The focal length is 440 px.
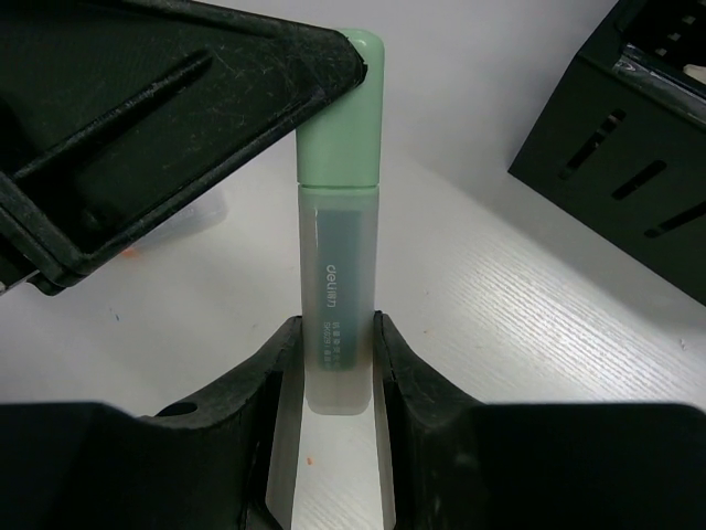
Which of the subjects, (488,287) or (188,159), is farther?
(488,287)

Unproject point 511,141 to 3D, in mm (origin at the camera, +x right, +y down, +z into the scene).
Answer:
(115, -93, 319)

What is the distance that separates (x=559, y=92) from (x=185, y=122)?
0.625 feet

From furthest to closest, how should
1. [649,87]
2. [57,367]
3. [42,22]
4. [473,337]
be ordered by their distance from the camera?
[57,367] → [473,337] → [649,87] → [42,22]

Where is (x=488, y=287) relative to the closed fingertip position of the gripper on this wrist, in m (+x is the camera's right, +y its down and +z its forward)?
(0.097, -0.006, 0.151)

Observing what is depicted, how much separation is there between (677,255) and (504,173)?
0.390 ft

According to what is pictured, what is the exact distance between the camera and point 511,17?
340 mm

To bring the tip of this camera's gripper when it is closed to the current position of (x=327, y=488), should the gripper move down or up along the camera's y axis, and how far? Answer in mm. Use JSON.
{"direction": "down", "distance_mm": 125}

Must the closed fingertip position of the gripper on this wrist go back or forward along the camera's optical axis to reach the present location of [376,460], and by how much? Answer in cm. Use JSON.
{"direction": "forward", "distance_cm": 13.5}

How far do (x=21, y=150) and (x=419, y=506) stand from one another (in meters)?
0.102

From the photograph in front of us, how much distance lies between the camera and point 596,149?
23.2 cm

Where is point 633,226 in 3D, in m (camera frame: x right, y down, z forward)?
(0.171, -0.025, 0.265)

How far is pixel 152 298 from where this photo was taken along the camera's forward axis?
320 mm

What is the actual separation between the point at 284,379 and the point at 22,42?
9.0 cm

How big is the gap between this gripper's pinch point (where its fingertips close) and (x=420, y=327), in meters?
0.159

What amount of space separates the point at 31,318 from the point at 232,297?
0.516ft

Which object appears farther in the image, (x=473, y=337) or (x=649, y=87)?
(x=473, y=337)

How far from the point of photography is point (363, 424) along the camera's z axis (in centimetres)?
28.9

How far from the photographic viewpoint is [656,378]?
0.279m

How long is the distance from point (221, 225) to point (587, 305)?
26.5 cm

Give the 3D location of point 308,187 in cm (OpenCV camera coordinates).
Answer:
(-1.3, -2.2, 11.9)

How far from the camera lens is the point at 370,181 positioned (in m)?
0.119

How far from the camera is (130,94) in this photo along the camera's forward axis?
0.096m

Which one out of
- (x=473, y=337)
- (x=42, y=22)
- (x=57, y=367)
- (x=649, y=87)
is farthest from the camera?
(x=57, y=367)

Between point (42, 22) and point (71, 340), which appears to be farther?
point (71, 340)

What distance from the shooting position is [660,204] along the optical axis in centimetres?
23.3

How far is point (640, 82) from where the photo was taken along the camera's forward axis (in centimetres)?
18.6
